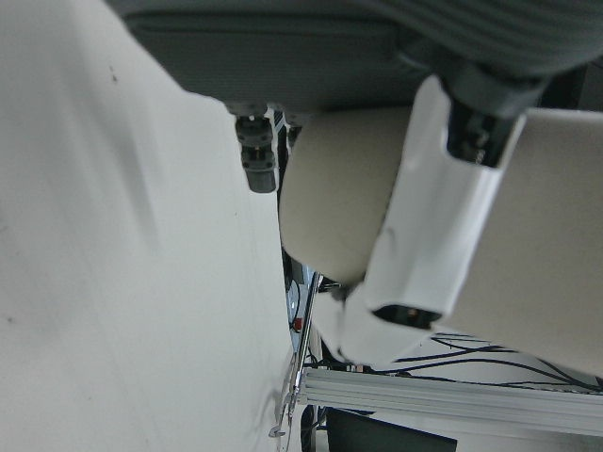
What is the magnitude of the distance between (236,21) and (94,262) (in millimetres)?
214

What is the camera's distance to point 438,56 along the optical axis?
0.230ft

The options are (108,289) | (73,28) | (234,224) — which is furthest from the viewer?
(234,224)

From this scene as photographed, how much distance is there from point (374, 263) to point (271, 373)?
23.41 inches

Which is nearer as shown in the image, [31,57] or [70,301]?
[31,57]

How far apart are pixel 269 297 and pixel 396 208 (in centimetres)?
54.7

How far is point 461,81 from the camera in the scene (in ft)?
0.23

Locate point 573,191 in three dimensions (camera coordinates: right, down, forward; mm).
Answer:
(51, -6, 82)

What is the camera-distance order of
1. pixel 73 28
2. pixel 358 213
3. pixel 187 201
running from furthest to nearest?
pixel 187 201 → pixel 73 28 → pixel 358 213

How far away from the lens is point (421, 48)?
2.78 inches

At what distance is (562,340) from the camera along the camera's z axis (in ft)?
0.29

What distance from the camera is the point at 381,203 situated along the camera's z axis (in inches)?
3.66

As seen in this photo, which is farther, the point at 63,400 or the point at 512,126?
the point at 63,400

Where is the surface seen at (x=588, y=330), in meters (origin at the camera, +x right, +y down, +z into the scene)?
(0.055, 0.021, 0.084)

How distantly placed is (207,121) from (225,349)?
23.1 centimetres

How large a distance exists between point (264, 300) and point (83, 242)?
36.8cm

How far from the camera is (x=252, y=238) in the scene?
529mm

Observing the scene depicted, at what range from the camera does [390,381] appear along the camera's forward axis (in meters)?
0.75

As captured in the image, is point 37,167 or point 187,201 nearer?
point 37,167

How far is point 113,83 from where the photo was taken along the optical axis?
260mm

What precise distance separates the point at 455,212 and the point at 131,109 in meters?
0.25

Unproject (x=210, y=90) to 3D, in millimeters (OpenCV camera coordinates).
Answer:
(-19, -28, 90)

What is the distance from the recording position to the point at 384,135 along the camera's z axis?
9.4 centimetres
